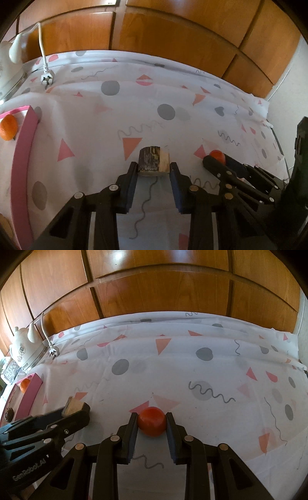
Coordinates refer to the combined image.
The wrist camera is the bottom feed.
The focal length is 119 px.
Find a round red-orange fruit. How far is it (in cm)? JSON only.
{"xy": [152, 423], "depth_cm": 10.5}
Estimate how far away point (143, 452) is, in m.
0.11
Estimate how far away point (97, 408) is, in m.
0.14
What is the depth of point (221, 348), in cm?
16.9
